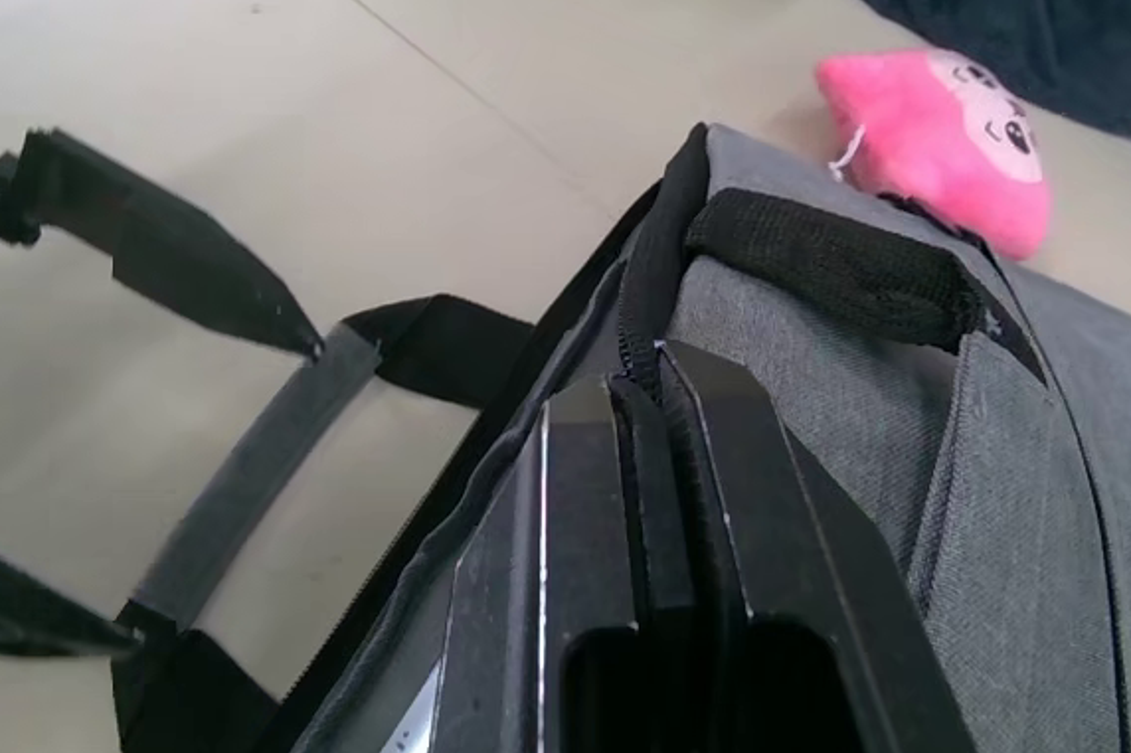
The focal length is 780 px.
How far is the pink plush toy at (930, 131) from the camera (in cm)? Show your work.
Real span ≈ 9.5 cm
Endpoints: (816, 79), (1046, 184)
Span in pixels = √((1046 - 816)² + (184 - 79)²) = 253 px
Depth = focal length · real span / span in pixels = 780 · 9.5 / 253 = 29.3 cm
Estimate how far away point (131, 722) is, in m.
0.189
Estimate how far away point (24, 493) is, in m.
0.216
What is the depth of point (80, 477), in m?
0.220
